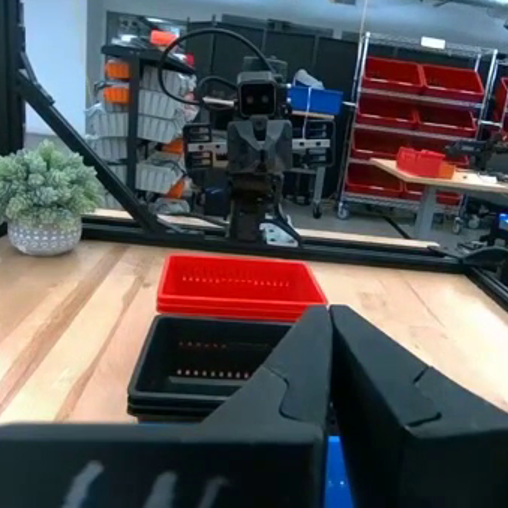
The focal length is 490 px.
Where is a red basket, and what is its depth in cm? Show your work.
Position in the image: (394, 75)
Edge pixels: (365, 72), (421, 79)
Size in pixels = sqrt((421 - 365)**2 + (79 - 72)**2) = 56 px
True size ~ 51.3 cm
Distance from the camera = focal length * true size / size in pixels = 490 * 51.3 / 56 = 448.9 cm
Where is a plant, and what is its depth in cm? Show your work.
Position in the image: (39, 186)
Edge pixels: (23, 150), (47, 224)
Size in pixels = sqrt((47 - 23)**2 + (224 - 150)**2) = 78 px
True size ~ 9.8 cm
Distance from the camera = focal length * true size / size in pixels = 490 * 9.8 / 78 = 61.6 cm
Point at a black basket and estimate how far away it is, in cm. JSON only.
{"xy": [203, 352], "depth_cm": 39.7}
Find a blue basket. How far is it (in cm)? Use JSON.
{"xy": [318, 101], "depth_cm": 416.3}
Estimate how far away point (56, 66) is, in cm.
457.1
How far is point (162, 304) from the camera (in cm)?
39.6
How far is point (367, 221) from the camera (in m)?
4.457
